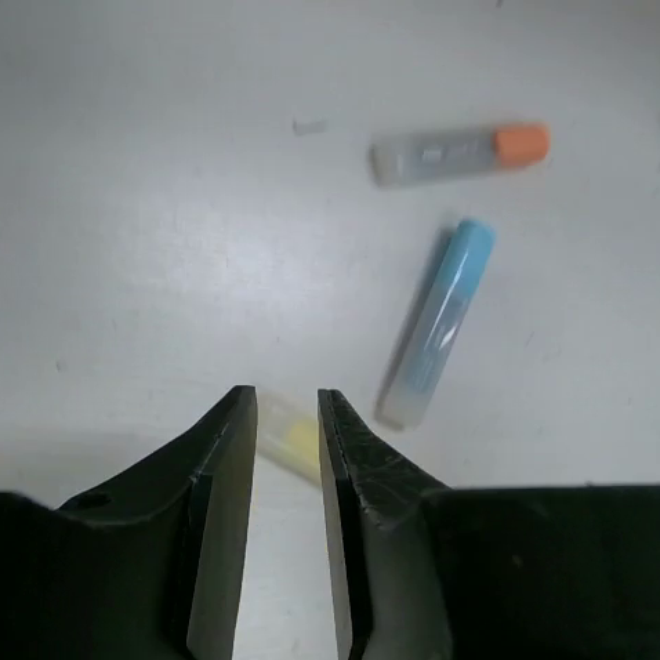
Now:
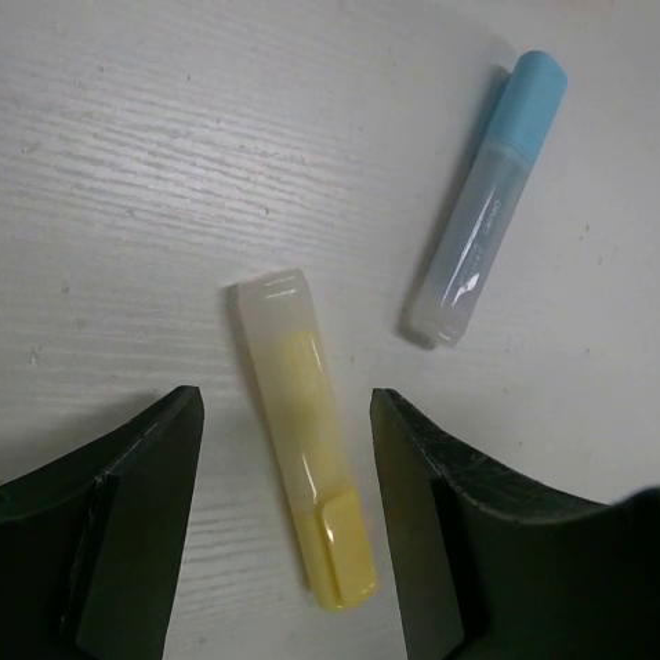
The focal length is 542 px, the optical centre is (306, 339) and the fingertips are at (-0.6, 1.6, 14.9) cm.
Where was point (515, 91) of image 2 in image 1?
[455, 248]
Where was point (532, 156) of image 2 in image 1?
[470, 292]
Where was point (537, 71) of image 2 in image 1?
[471, 233]
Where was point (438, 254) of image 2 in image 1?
[402, 364]
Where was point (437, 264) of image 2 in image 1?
[401, 371]
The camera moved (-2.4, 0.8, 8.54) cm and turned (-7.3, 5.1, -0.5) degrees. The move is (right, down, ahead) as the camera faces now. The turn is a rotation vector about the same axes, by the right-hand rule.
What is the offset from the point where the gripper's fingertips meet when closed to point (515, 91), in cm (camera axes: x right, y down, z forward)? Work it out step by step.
In image 1: (455, 248)
Lens distortion: small
Without the rotation = (455, 248) rotated by (7.3, -5.1, 0.5) degrees = (409, 179)
Shift in x = 409 - 515 = -106 px
Pixels from centre = 409 - 306 = 103 px
Depth = (focal length * move right - pixels from centre * move ahead) / shift = (542 * (-2.4) - 103 * 8.54) / (-106) = (-1300.8 - 879.62) / (-106) = -2180.42 / (-106) = 20.6 cm
Right of the camera ~ 8.1 cm
Down from the camera ~ -9.5 cm
From the fingertips = (right, down, depth) - fingertips = (8.1, -9.5, 20.6) - (-0.6, 1.6, 14.9) = (8.7, -11.1, 5.7) cm
Would closing now pinch that exact spot? no
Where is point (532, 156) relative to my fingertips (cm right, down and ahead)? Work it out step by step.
In image 1: (470, 292)
Lens distortion: small
Without the rotation = (470, 292) rotated by (7.3, -5.1, 0.5) degrees = (422, 224)
Shift in x = 422 - 532 = -110 px
Pixels from centre = 422 - 306 = 116 px
Depth = (focal length * move right - pixels from centre * move ahead) / shift = (542 * (-2.4) - 116 * 8.54) / (-110) = (-1300.8 - 990.64) / (-110) = -2291.44 / (-110) = 20.8 cm
Right of the camera = (x - centre x) * depth / focal length = (532 - 306) * 20.8 / 542 = 8.7 cm
Down from the camera = (y - centre y) * depth / focal length = (156 - 339) * 20.8 / 542 = -7.0 cm
From the fingertips = (right, down, depth) - fingertips = (8.7, -7.0, 20.8) - (-0.6, 1.6, 14.9) = (9.3, -8.6, 5.9) cm
Would closing now pinch that exact spot? no
